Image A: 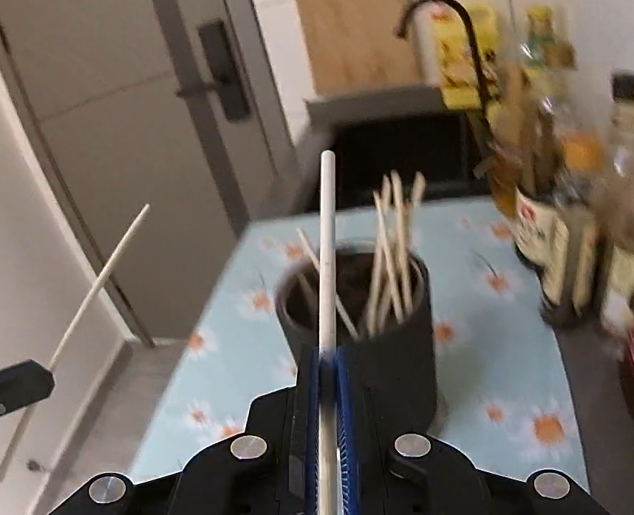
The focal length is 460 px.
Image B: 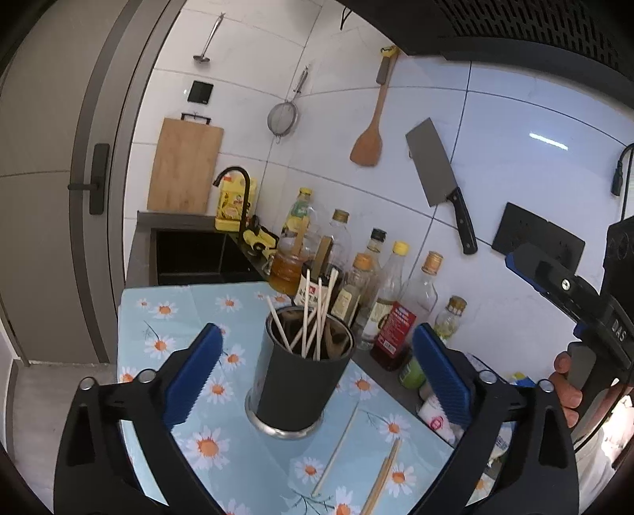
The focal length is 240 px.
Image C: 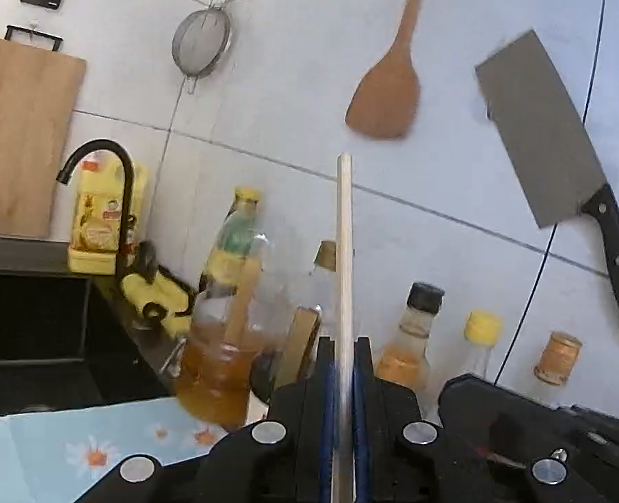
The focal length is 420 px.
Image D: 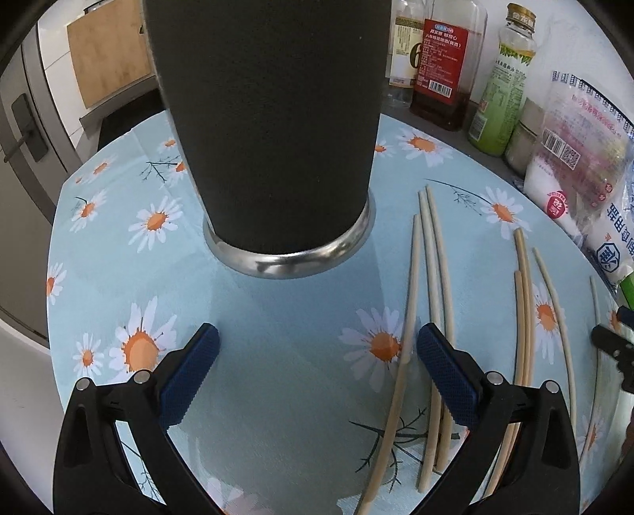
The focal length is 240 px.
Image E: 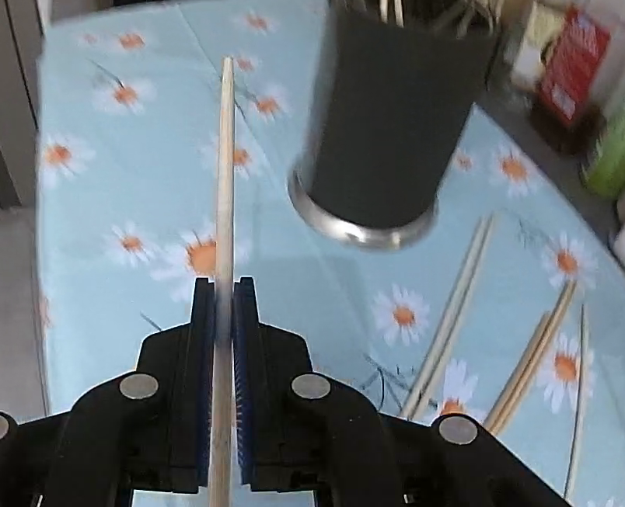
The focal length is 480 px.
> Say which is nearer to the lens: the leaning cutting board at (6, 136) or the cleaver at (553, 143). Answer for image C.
That's the cleaver.
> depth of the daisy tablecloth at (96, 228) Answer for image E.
Estimated at 0.307 metres.
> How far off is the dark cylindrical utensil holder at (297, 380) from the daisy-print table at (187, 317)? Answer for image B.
Estimated: 0.312 metres.
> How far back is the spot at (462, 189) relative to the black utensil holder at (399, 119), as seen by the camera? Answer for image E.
Just about 0.128 metres.
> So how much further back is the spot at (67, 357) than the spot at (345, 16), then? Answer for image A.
About 0.599 metres further away.
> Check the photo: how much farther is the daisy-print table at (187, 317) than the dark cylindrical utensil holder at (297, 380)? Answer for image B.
I'd say 0.199 metres.
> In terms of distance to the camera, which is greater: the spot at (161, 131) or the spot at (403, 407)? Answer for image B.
The spot at (161, 131) is the farther one.
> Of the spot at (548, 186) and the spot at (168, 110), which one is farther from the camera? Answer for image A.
The spot at (168, 110) is deeper.
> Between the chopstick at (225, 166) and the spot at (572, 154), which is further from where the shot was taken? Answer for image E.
The spot at (572, 154), I'd say.
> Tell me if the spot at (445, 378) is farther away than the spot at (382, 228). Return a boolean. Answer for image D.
False
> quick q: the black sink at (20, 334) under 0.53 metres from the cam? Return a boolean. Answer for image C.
False
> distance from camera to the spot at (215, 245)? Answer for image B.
0.935 metres.
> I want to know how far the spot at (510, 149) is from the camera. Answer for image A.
About 0.527 metres from the camera.
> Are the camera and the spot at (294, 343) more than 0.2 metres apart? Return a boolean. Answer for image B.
True
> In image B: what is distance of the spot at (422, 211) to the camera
Around 0.465 metres.
